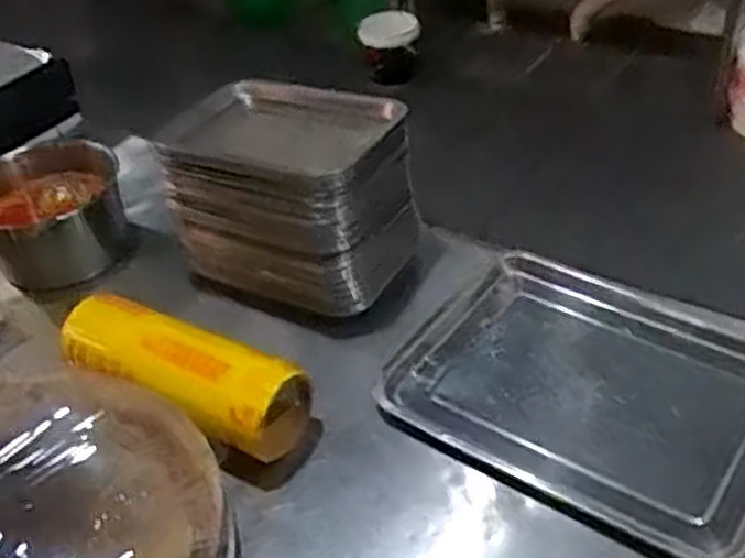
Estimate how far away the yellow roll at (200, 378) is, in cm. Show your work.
Edge pixels: (66, 316), (306, 425)
Real span ≈ 26.8 cm
Span in the image = √((306 − 66)² + (425 − 316)²) = 264 px
Focal length ≈ 860 px
Depth = focal length × real span ÷ span in the image = 860 × 26.8 ÷ 264 = 87.3 cm
